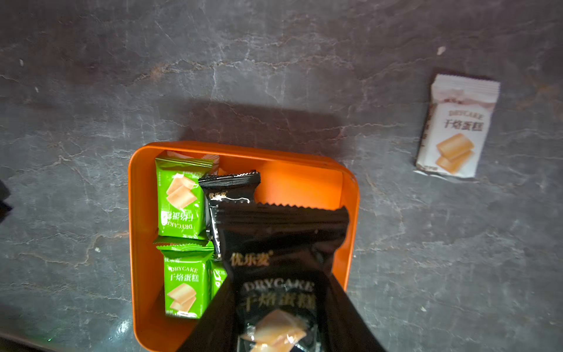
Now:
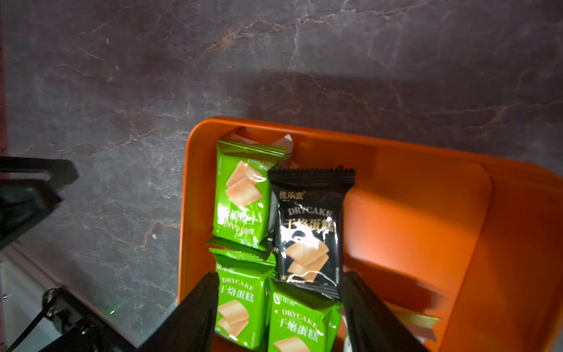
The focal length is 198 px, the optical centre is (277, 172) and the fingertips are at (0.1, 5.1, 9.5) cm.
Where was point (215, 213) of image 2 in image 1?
[159, 217]
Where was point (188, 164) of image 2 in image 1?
[131, 181]
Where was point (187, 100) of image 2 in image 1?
[122, 122]
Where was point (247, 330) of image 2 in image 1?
[196, 304]
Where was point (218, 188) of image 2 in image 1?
[160, 197]
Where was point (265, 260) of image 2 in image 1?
[205, 246]
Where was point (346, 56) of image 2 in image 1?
[251, 92]
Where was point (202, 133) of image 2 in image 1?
[141, 156]
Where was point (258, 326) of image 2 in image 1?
[204, 299]
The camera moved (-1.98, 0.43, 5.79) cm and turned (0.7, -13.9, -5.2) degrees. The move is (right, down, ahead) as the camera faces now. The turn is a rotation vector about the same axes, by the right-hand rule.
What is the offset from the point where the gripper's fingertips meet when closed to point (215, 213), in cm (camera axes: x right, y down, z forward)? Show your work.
Match in image 1: (159, 217)
Lens distortion: small
Corrected for the turn = (159, 217) rotated by (-0.7, 13.9, 5.2) degrees = (213, 207)
Disparity in y = 207 - 213 = -6 px, too small to triangulate
Depth ≈ 15.7 cm
Right of the camera ≈ -4.9 cm
Down from the camera ≈ 3.0 cm
From the fingertips = (right, down, depth) - fingertips = (-4.9, 3.0, 15.7) - (0.1, 5.1, 9.5) = (-5.0, -2.1, 6.2) cm
Would closing now pinch that exact spot? no
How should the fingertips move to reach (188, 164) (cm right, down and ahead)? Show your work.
Match in image 1: (131, 181)
Lens distortion: small
Corrected for the turn = (131, 181) rotated by (-0.7, 13.9, 5.2) degrees = (195, 173)
Disparity in y = 173 - 164 = 9 px, too small to triangulate
Depth ≈ 13.1 cm
Right of the camera = (x - centre x) · depth / focal length = (188 - 277) · 13.1 / 198 = -5.9 cm
Down from the camera = (y - centre y) · depth / focal length = (164 - 172) · 13.1 / 198 = -0.5 cm
From the fingertips = (right, down, depth) - fingertips = (-5.9, -0.5, 13.1) - (0.1, 5.1, 9.5) = (-6.0, -5.6, 3.6) cm
Would closing now pinch that exact spot? no
